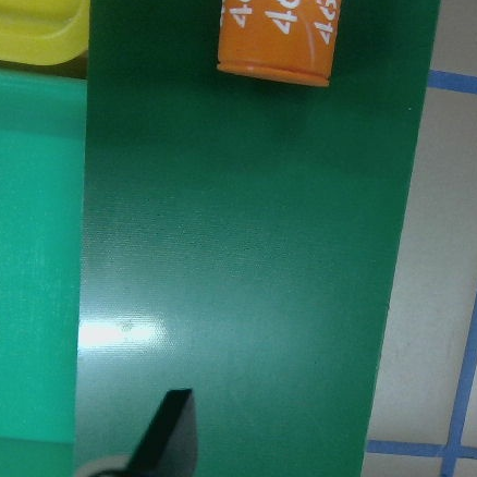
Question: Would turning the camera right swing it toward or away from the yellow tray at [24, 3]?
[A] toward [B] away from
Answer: B

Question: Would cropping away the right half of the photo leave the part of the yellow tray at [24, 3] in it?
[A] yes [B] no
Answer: A

